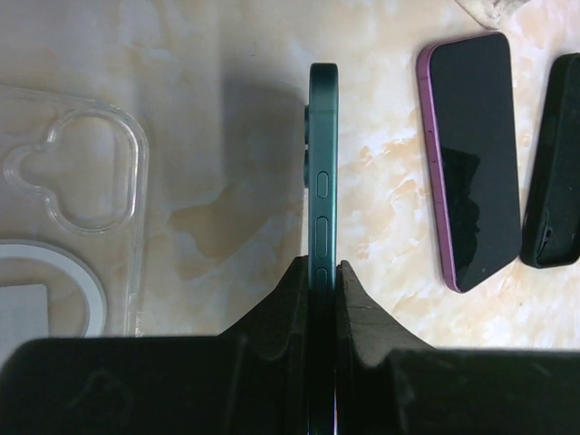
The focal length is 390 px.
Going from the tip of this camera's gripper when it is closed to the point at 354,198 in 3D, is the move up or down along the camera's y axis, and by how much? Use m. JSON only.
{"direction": "up", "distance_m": 0.029}

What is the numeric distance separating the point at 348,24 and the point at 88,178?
0.127 meters

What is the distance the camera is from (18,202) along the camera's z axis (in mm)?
135

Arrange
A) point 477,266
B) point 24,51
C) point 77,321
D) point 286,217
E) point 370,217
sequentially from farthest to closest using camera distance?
point 477,266, point 370,217, point 286,217, point 77,321, point 24,51

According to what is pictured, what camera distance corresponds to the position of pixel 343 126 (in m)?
0.185

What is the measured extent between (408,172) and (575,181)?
0.565ft

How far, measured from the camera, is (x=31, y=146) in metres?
0.133

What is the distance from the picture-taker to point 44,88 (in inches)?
5.19

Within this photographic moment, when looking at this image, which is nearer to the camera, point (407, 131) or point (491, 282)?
point (407, 131)

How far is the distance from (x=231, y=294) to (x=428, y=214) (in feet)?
0.400

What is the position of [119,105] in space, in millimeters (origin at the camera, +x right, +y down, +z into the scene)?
(-60, -39, 142)

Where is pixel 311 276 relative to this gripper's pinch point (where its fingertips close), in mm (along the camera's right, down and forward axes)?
(-6, -3, -41)

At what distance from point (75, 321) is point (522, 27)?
284 mm

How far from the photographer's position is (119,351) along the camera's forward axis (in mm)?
35

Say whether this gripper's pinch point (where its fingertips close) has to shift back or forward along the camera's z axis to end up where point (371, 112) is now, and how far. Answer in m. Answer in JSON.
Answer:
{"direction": "forward", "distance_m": 0.042}

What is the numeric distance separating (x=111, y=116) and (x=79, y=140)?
13 millimetres

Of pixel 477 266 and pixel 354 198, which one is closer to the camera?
pixel 354 198

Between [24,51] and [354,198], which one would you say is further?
[354,198]

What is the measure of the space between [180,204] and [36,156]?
0.161ft

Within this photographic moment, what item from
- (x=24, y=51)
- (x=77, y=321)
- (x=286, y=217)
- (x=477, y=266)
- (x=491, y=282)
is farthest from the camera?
(x=491, y=282)

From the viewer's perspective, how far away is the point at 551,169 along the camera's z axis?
0.256 m

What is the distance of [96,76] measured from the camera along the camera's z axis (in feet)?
0.451

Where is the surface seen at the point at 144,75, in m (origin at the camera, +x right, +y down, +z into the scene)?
(-0.052, -0.051, 0.144)

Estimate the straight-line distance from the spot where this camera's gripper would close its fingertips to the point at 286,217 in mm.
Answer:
40

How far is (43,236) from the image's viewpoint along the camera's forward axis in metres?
0.140

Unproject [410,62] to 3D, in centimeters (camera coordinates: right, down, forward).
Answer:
(6.2, -8.0, 19.7)

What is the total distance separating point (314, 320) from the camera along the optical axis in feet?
0.337
